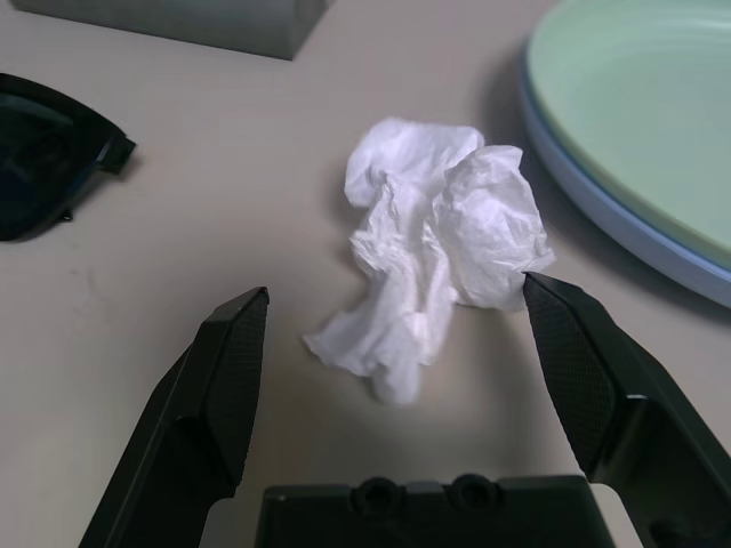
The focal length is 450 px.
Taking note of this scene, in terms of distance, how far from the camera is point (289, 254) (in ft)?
0.501

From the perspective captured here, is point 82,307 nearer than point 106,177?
Yes

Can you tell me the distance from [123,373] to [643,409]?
124 millimetres

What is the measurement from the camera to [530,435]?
120 millimetres

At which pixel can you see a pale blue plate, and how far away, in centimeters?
(640, 246), 13.9 centimeters

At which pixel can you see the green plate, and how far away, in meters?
[640,102], 0.204 meters

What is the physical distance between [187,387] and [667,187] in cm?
18.6

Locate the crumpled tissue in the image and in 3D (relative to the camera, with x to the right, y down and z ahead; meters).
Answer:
(428, 257), at (0.019, -0.005, 0.125)

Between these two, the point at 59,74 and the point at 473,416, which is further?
the point at 59,74

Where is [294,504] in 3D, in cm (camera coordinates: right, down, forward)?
(-0.9, 3.1, 6.1)

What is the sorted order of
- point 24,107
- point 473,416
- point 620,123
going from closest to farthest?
point 473,416
point 24,107
point 620,123

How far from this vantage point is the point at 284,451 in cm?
11.5

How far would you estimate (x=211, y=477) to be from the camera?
0.292 feet

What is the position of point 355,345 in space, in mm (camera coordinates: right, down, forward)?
(-2, 20, 127)

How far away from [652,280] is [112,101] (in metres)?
0.230

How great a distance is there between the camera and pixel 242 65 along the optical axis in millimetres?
220

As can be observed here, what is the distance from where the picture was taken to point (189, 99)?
0.662ft

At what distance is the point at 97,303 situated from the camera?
138 millimetres

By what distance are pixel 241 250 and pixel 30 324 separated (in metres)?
0.066

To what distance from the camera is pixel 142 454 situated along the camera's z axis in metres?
0.074
